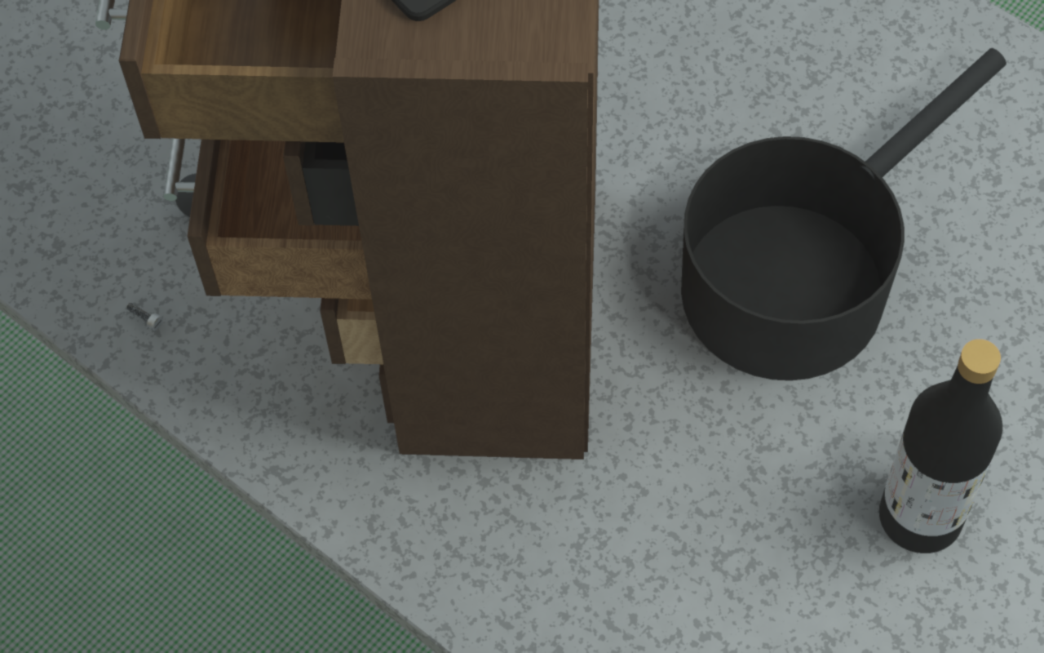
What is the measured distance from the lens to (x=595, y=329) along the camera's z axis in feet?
6.218

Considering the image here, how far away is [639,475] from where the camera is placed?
5.972 feet

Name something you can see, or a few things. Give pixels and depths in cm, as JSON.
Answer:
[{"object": "pot", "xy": [801, 244], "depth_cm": 193.1}, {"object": "bolt", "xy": [150, 319], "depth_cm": 189.4}]

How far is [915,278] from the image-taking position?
6.280 ft

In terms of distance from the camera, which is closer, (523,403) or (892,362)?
(523,403)

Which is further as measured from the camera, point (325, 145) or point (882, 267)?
point (882, 267)

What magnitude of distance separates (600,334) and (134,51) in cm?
65.9

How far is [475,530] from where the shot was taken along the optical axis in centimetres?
179.7

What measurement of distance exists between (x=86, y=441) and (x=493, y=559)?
1061mm

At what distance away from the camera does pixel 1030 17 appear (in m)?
2.992

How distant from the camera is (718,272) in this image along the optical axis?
6.292ft

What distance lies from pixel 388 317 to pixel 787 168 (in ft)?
1.583

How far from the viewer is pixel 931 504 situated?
1.686 meters

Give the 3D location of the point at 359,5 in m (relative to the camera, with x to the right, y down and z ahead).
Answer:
(-0.111, -0.218, 1.355)

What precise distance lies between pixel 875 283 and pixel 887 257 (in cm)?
4.5

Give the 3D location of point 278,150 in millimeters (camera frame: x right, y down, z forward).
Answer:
(-208, -150, 1706)

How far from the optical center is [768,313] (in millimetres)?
1895

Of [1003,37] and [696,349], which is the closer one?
[696,349]
